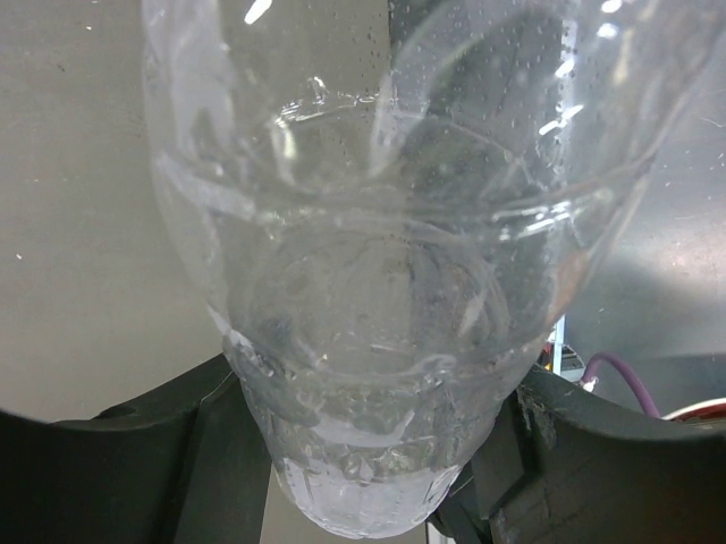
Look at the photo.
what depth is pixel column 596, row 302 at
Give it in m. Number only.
0.372

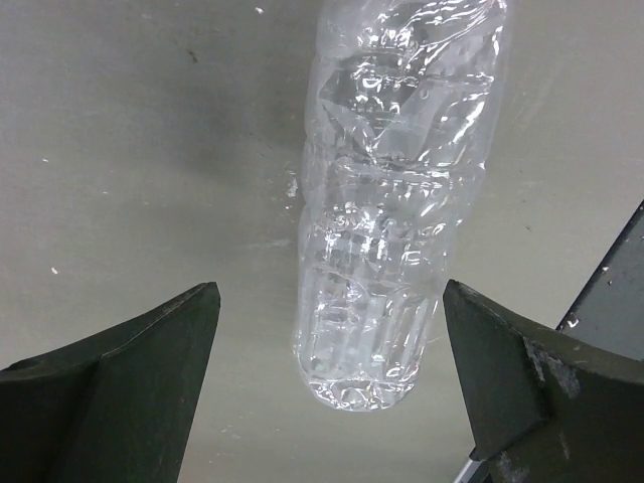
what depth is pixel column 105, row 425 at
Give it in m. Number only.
0.077

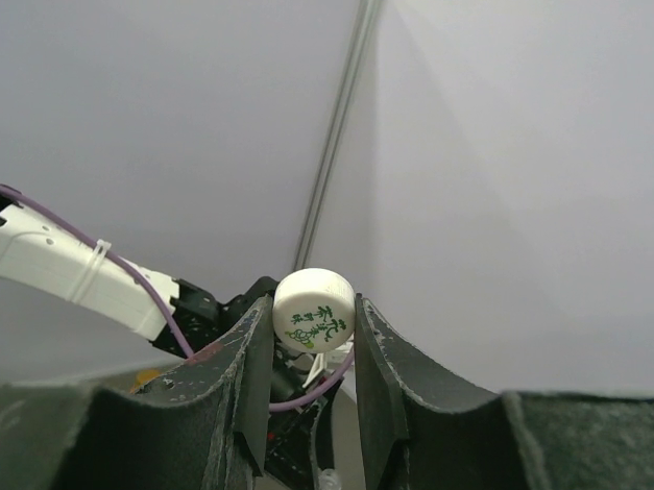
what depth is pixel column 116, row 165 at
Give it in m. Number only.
0.742

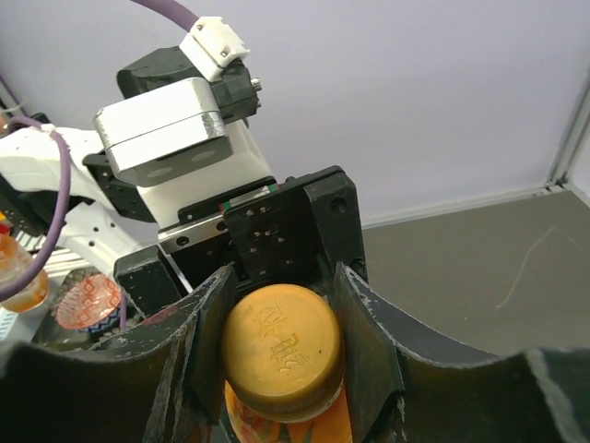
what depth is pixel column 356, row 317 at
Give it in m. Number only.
0.098

